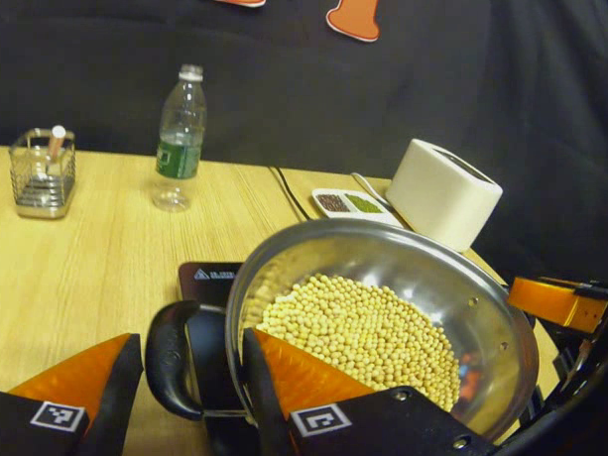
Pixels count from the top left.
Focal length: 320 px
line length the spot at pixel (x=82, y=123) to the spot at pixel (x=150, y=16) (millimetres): 303
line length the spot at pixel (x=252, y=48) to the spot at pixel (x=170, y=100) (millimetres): 305
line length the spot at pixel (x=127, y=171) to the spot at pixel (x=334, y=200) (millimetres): 365
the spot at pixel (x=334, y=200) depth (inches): 21.8
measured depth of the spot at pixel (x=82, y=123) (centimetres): 51.2
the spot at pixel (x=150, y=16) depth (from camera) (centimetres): 42.3
